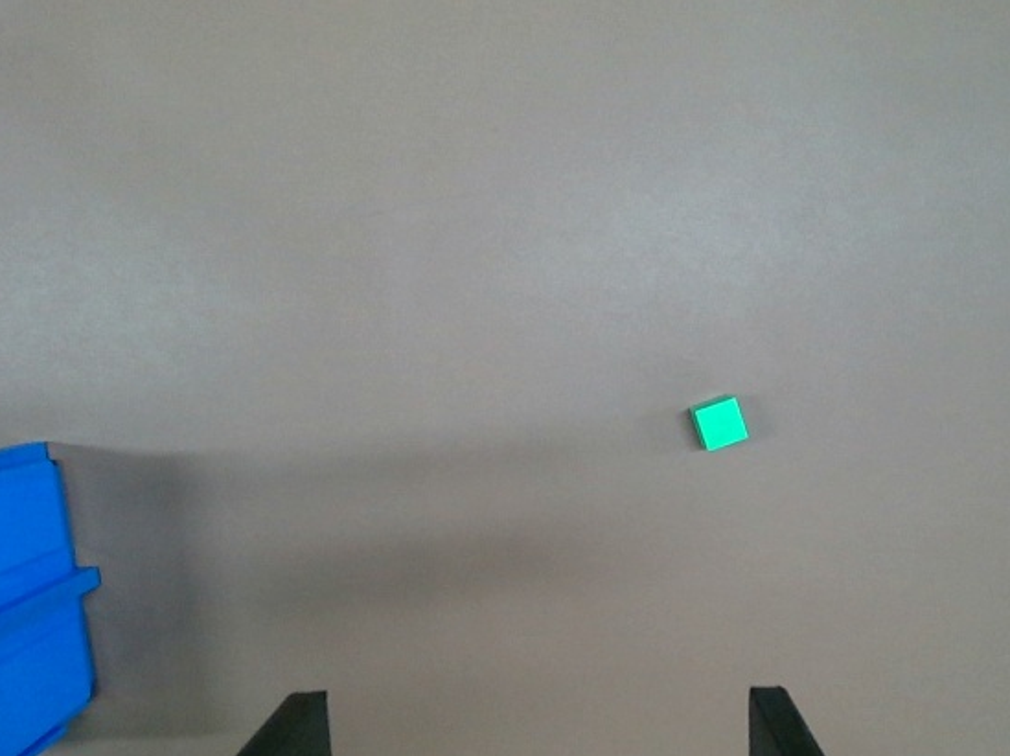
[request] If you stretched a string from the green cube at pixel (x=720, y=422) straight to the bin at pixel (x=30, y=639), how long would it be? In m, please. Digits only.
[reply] 0.583
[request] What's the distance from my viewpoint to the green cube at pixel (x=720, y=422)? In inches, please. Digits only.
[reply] 23.0
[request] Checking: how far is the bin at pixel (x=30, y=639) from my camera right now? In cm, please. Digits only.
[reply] 56.6
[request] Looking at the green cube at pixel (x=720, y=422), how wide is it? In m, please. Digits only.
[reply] 0.039
